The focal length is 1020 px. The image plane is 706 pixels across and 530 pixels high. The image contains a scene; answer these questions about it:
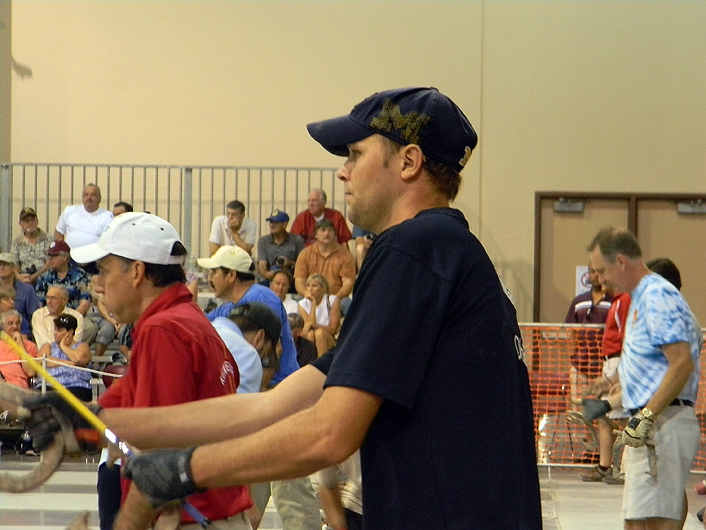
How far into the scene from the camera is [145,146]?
51.8ft

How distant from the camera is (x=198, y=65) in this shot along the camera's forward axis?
15812 mm

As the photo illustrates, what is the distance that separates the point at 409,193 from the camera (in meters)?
2.13

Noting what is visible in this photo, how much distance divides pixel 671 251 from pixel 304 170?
223 inches

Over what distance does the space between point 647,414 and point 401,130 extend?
3.37 m

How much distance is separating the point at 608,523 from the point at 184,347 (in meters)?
5.04

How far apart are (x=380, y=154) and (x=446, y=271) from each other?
13.6 inches

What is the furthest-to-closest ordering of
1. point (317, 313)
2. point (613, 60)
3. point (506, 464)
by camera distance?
point (613, 60), point (317, 313), point (506, 464)

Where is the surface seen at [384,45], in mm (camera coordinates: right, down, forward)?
(488, -3349, 15609)

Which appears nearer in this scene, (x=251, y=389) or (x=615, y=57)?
(x=251, y=389)

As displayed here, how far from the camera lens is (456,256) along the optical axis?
1948 mm

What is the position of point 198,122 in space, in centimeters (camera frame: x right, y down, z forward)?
(-237, -219, 1576)

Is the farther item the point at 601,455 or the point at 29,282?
the point at 29,282

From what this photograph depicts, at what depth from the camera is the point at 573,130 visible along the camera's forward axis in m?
15.3

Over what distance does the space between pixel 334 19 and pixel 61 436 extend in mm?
14002

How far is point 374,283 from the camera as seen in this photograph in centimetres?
194

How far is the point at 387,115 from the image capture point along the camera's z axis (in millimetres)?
2139

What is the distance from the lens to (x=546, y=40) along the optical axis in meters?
15.4

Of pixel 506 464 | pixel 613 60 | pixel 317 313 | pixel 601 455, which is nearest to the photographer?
pixel 506 464

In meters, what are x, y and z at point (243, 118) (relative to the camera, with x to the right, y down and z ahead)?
(-1.69, -2.24, 15.73)

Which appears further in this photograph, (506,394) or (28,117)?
(28,117)

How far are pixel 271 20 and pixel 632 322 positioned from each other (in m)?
11.5

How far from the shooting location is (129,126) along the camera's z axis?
15.8 meters
